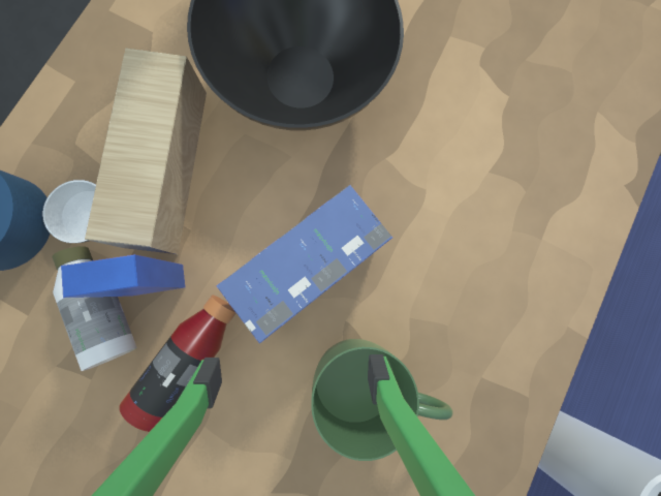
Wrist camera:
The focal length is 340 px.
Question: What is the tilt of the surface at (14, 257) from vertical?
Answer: 0 deg

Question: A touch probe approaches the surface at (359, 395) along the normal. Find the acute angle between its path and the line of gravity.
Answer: 0 deg

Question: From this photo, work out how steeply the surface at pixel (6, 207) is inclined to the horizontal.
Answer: 0 deg

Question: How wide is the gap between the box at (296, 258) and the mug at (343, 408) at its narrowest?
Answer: 0.048 meters

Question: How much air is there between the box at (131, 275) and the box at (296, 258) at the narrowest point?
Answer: 0.056 meters

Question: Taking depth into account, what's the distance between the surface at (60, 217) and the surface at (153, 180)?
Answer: 0.135 meters

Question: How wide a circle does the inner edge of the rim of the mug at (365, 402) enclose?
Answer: 0.087 meters

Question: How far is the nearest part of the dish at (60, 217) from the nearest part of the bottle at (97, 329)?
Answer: 0.007 meters

